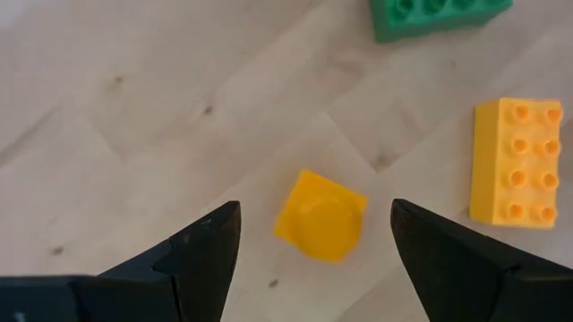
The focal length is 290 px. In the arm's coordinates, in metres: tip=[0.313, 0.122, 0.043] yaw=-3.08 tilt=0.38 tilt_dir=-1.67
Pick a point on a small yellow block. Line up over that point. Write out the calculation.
Small yellow block: pixel (320, 217)
Spot straight below the gripper: (310, 209)
Offset right in the image ≈ 0.004 m
Offset up in the image ≈ -0.003 m
Image right, in the arm's axes = (cos(yaw), sin(yaw)) = (cos(-3.08), sin(-3.08)) = (-0.998, -0.062)
Image up, in the arm's axes = (-sin(yaw), cos(yaw)) = (0.062, -0.998)
Move = offset right × image right + offset up × image up = 0.004 × (-0.998, -0.062) + (-0.003) × (0.062, -0.998) = (-0.004, 0.003) m
Goal = tip + move = (0.313, 0.122) + (-0.004, 0.003) = (0.309, 0.125) m
Length of the move = √((-0.004)² + 0.003²) = 0.005 m
Lined up before the move (within 0.02 m)? 0.005 < 0.02, so yes
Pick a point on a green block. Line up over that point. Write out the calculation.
Green block: pixel (437, 14)
Spot straight below the gripper: (310, 209)
Offset right in the image ≈ 0.064 m
Offset up in the image ≈ 0.093 m
Image right, in the arm's axes = (cos(yaw), sin(yaw)) = (cos(-3.08), sin(-3.08)) = (-0.998, -0.062)
Image up, in the arm's axes = (-sin(yaw), cos(yaw)) = (0.062, -0.998)
Move = offset right × image right + offset up × image up = 0.064 × (-0.998, -0.062) + 0.093 × (0.062, -0.998) = (-0.058, -0.097) m
Goal = tip + move = (0.313, 0.122) + (-0.058, -0.097) = (0.255, 0.025) m
Length of the move = √((-0.058)² + (-0.097)²) = 0.113 m
Lined up before the move (within 0.02 m)? 0.113 ≥ 0.02, so no
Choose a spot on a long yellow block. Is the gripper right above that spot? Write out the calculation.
Long yellow block: pixel (517, 163)
Spot straight below the gripper: (310, 209)
Offset right in the image ≈ 0.104 m
Offset up in the image ≈ 0.021 m
Image right, in the arm's axes = (cos(yaw), sin(yaw)) = (cos(-3.08), sin(-3.08)) = (-0.998, -0.062)
Image up, in the arm's axes = (-sin(yaw), cos(yaw)) = (0.062, -0.998)
Move = offset right × image right + offset up × image up = 0.104 × (-0.998, -0.062) + 0.021 × (0.062, -0.998) = (-0.102, -0.027) m
Goal = tip + move = (0.313, 0.122) + (-0.102, -0.027) = (0.211, 0.095) m
Length of the move = √((-0.102)² + (-0.027)²) = 0.106 m
Lined up (within 0.02 m)? 0.106 ≥ 0.02, so no
